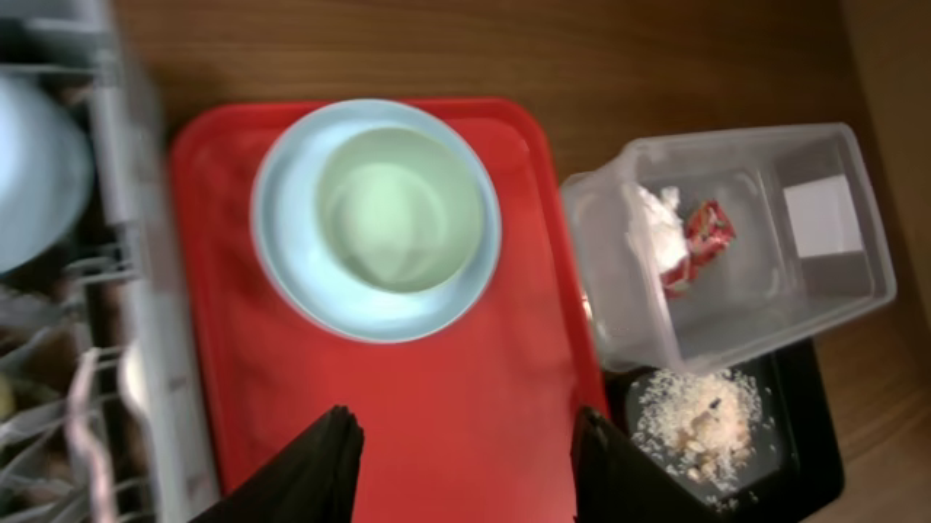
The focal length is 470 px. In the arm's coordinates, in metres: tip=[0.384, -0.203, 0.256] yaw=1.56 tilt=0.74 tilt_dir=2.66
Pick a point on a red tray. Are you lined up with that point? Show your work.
Red tray: at (463, 397)
Going straight down, the gripper lands at: (319, 374)
Gap right in the image ≈ 0.110 m
Gap up in the image ≈ -0.019 m
Image right, in the arm's axes = (cos(yaw), sin(yaw)) = (cos(1.56), sin(1.56)) = (0.011, 1.000)
Image up, in the arm's axes = (-sin(yaw), cos(yaw)) = (-1.000, 0.011)
Move = gap right × image right + gap up × image up = 0.110 × (0.011, 1.000) + (-0.019) × (-1.000, 0.011) = (0.020, 0.110) m
New position = tip + move = (0.384, -0.203) + (0.020, 0.110) = (0.404, -0.093) m
Length of the move = √(0.020² + 0.110²) = 0.112 m
Lined up (within 0.02 m)? 0.112 ≥ 0.02, so no
